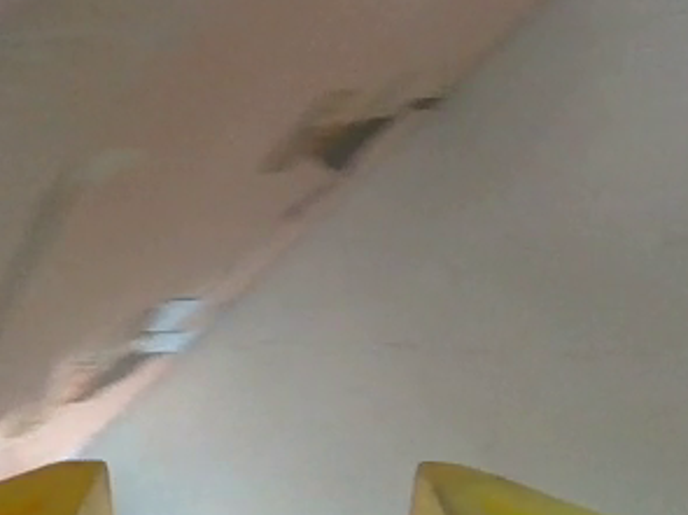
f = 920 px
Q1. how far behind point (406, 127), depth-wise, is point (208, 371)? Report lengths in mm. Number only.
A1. 20

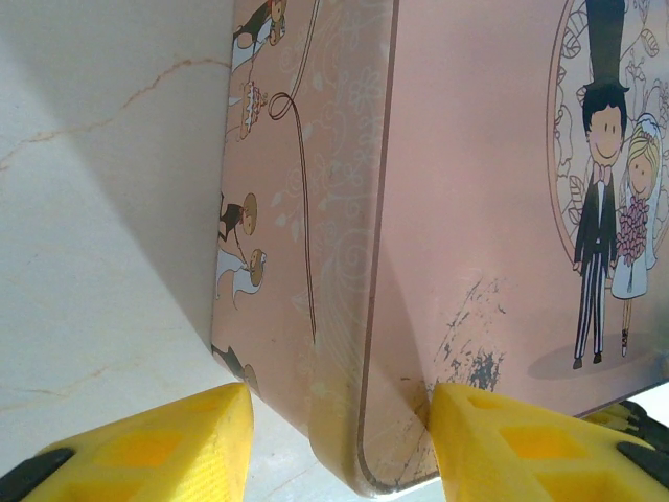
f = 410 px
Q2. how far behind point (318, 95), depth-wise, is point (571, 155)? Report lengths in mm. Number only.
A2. 31

